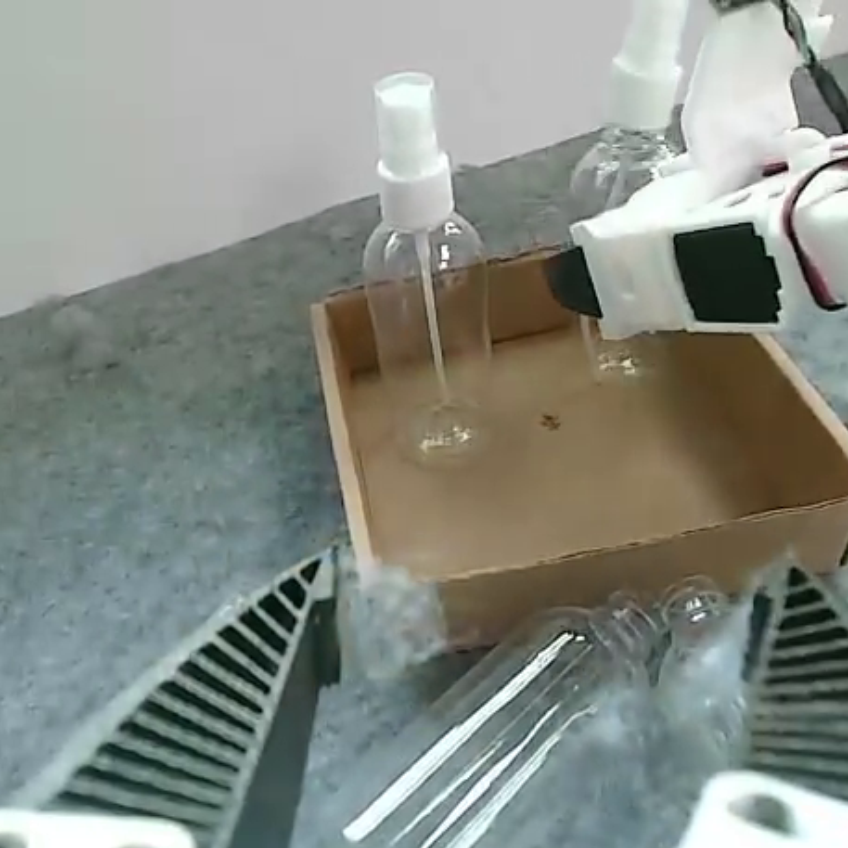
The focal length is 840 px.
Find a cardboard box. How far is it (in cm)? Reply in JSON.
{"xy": [709, 464], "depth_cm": 30.5}
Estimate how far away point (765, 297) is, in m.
0.193
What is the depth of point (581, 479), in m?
0.309
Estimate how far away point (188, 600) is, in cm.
29.8
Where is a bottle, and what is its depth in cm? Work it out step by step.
Location: (425, 255)
Endpoints: (364, 274), (484, 262)
Span in pixels = √((484 - 364)² + (274 - 262)²) = 121 px
Physical span ≈ 4.1 cm
Distance = focal length · physical span / span in pixels = 840 · 4.1 / 121 = 28.5 cm
